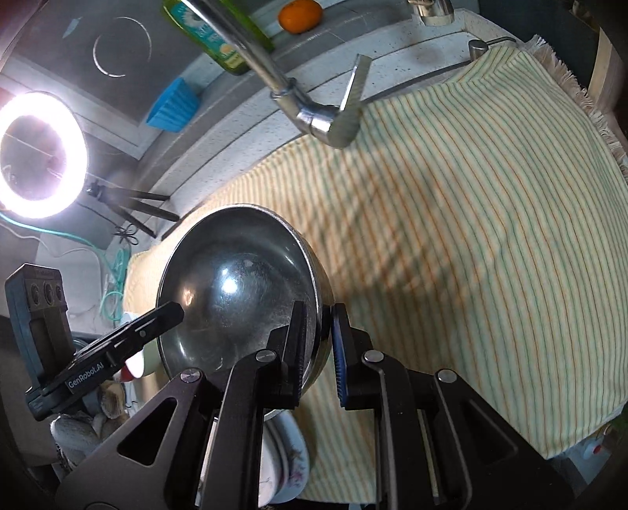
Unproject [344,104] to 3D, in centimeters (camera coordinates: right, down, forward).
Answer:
(2.8, -13.4, 19.7)

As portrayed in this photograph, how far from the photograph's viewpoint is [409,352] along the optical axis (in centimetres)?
16.8

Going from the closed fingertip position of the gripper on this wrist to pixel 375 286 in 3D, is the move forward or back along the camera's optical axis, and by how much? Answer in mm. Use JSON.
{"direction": "forward", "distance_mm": 66}

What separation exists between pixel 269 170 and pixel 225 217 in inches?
5.73

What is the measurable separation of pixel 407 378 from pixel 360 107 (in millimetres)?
267

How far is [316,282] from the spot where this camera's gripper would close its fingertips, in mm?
24

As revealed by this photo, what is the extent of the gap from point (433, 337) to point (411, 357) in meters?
0.02

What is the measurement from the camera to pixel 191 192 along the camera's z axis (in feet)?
1.45

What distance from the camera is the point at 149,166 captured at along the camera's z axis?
421 millimetres

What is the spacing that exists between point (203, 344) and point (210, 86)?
18.61 inches

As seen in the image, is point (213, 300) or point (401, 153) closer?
point (213, 300)

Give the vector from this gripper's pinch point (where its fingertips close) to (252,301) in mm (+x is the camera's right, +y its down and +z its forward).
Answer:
(-48, 4, 44)

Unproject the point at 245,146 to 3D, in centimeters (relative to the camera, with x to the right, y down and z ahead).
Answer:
(-12.4, -18.1, 38.8)

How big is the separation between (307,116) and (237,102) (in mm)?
199

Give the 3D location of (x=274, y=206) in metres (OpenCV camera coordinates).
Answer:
(-0.046, -0.047, 0.268)

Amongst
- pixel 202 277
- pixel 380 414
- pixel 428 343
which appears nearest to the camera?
pixel 380 414

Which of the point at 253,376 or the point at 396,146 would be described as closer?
the point at 253,376

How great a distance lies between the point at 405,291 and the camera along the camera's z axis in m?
0.18

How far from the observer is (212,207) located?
33.3 centimetres

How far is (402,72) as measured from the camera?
271mm

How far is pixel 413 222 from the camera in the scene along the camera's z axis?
0.628 feet

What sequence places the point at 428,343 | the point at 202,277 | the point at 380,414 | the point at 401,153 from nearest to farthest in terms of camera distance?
1. the point at 380,414
2. the point at 428,343
3. the point at 202,277
4. the point at 401,153

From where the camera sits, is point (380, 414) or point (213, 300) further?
point (213, 300)

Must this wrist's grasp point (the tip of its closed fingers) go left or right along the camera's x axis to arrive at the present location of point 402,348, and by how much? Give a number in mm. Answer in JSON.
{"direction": "right", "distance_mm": 68}

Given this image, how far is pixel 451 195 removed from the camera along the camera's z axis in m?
0.18

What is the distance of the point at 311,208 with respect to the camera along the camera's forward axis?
0.793 feet

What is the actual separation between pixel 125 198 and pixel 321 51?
43.7 cm
